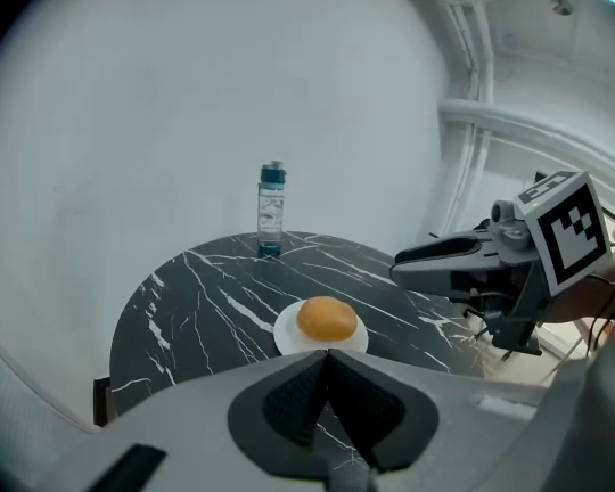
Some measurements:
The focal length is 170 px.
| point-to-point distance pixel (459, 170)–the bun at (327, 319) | 2.33 m |
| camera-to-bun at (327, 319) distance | 0.23 m |
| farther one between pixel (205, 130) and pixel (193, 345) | pixel (205, 130) |
